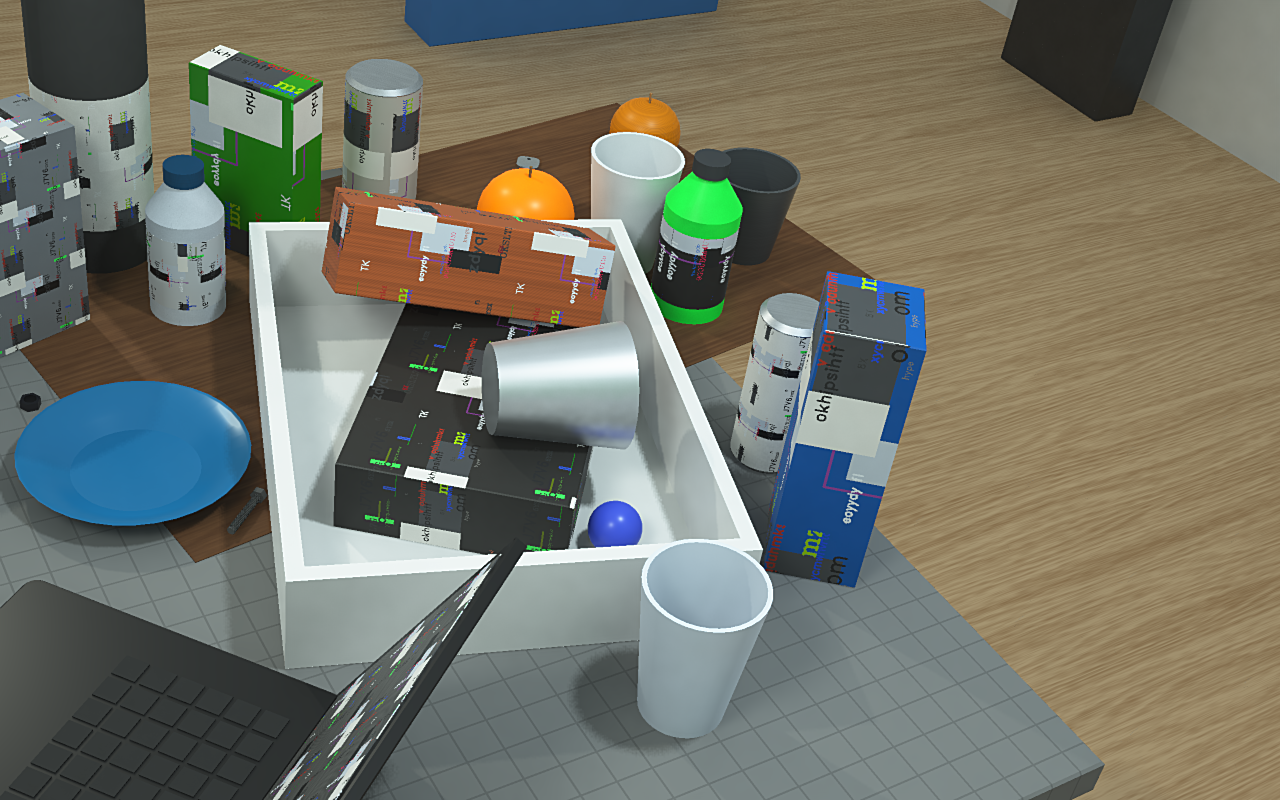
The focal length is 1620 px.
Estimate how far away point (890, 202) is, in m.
3.497
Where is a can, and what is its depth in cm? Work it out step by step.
Pixel: (382, 128)
Endpoints: (344, 125), (419, 130)
Apparent size = √((419 - 344)² + (130 - 125)²) = 75 px
Physical size ≈ 6.4 cm
Depth = focal length · physical size / apparent size = 1620 · 6.4 / 75 = 138.2 cm
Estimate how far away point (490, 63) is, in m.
3.760
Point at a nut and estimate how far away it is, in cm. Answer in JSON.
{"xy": [30, 402], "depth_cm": 116.9}
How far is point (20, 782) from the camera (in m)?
0.895
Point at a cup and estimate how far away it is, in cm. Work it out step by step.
Pixel: (760, 204)
Endpoints: (760, 149), (769, 256)
Apparent size = √((769 - 760)² + (256 - 149)²) = 107 px
Physical size ≈ 9.7 cm
Depth = focal length · physical size / apparent size = 1620 · 9.7 / 107 = 146.9 cm
